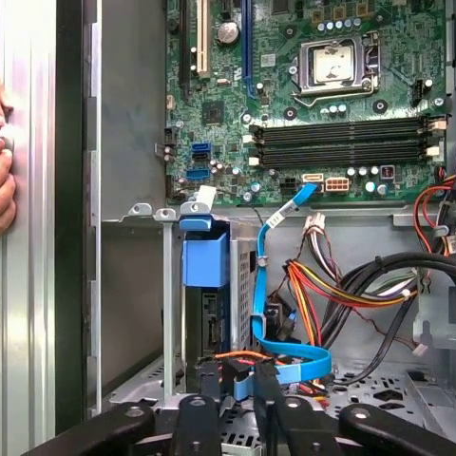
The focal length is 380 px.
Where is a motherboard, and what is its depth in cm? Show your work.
Pixel: (291, 94)
Endpoints: (166, 103), (446, 103)
Size in the image = 446 - 166 = 280 px
True size ≈ 24.4 cm
Depth = focal length * true size / size in the image = 380 * 24.4 / 280 = 33.1 cm
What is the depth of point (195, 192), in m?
0.362
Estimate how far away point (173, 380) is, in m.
0.223
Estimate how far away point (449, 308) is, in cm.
26.5
